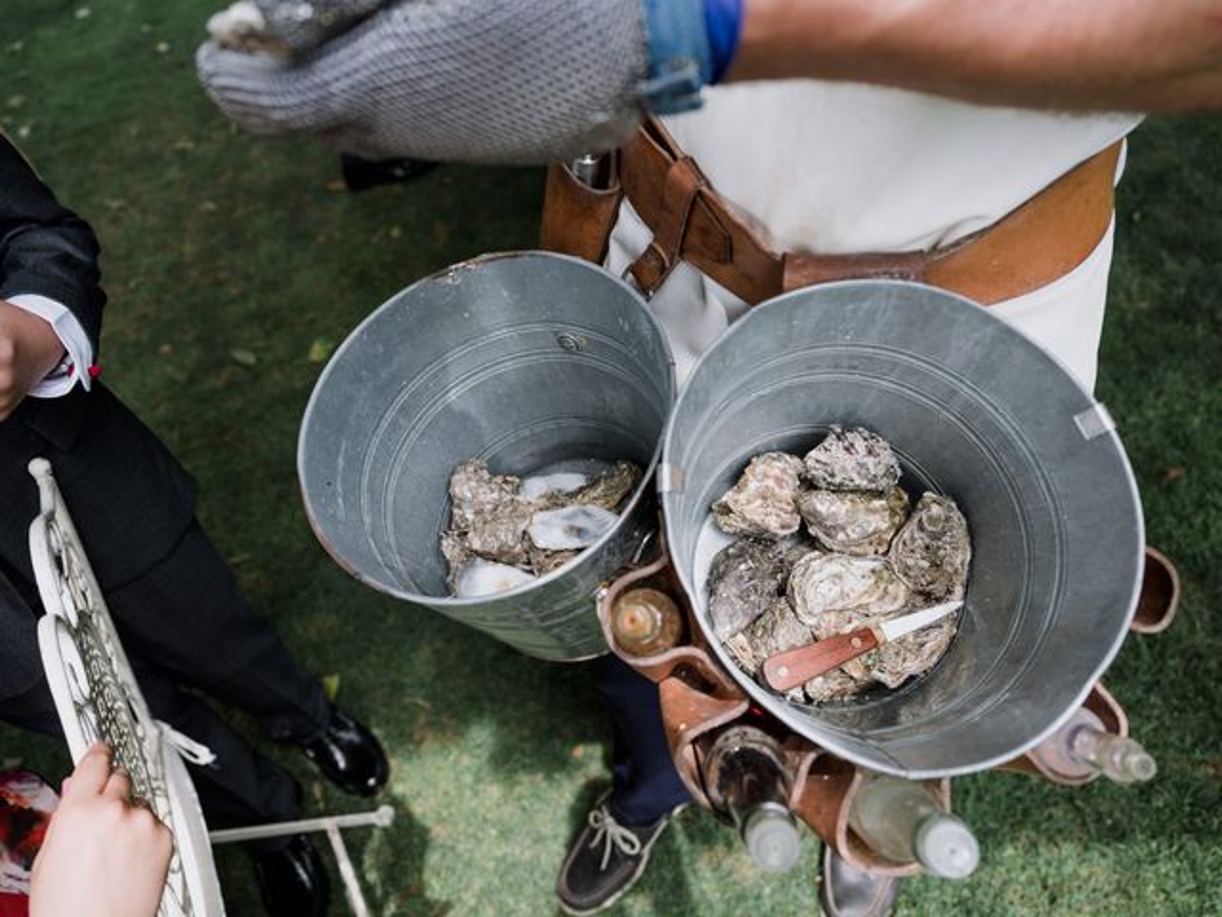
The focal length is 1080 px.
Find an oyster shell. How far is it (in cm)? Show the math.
Position in the image: (844, 587)
Opposite edges: (787, 589), (907, 587)
Size in pixels = √((907 − 787)² + (589 − 587)²) = 120 px
Physical size ≈ 8.8 cm
Distance from the camera = focal length × physical size ÷ size in pixels = 1080 × 8.8 ÷ 120 = 79.2 cm
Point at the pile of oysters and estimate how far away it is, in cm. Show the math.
Position in the image: (835, 562)
Opposite edges: (720, 551), (967, 575)
Size in pixels = √((967 − 720)² + (575 − 551)²) = 248 px
Physical size ≈ 18.4 cm
Distance from the camera = focal length × physical size ÷ size in pixels = 1080 × 18.4 ÷ 248 = 80.1 cm
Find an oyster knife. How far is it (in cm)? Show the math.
Position in the image: (844, 648)
Opposite edges: (764, 679), (961, 602)
Size in pixels = √((961 − 764)² + (679 − 602)²) = 212 px
Physical size ≈ 15.1 cm
Distance from the camera = focal length × physical size ÷ size in pixels = 1080 × 15.1 ÷ 212 = 76.9 cm
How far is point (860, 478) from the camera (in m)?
0.809
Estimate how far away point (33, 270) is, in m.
0.871
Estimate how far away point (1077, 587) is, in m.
0.700
